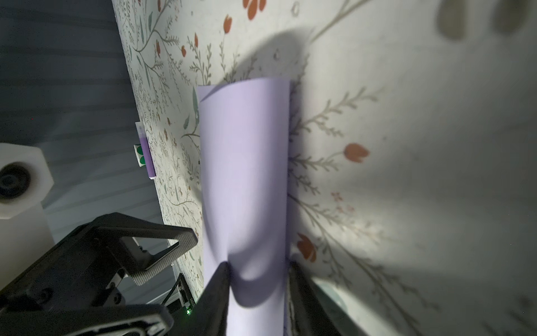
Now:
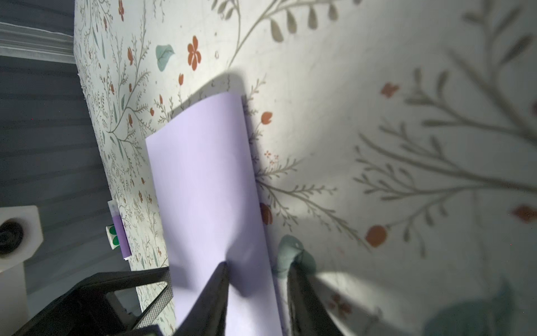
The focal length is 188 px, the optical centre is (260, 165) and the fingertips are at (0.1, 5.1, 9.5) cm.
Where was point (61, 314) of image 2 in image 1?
[79, 250]
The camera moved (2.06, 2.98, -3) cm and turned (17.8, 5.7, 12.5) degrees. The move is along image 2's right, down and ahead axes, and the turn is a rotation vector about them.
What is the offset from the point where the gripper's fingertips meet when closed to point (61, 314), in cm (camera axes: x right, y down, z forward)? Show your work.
In image 1: (79, 250)
Lens distortion: small
Corrected for the turn = (79, 250) rotated by (-17.8, -5.7, -12.5) degrees = (16, 417)
Disparity in y = 417 − 314 = 103 px
Pixels from centre = 417 − 165 = 252 px
Depth = (focal length × move down − pixels from centre × move ahead) / disparity = (188 × 2.98 − 252 × (-3)) / 103 = (560.24 − (-756)) / 103 = 1316.24 / 103 = 12.8 cm
Right of the camera ≈ -13.6 cm
Down from the camera ≈ 9.5 cm
From the fingertips = (right, down, depth) − fingertips = (-13.6, 9.5, 12.8) − (0.1, 5.1, 9.5) = (-13.7, 4.4, 3.3) cm
Between the fingers? no
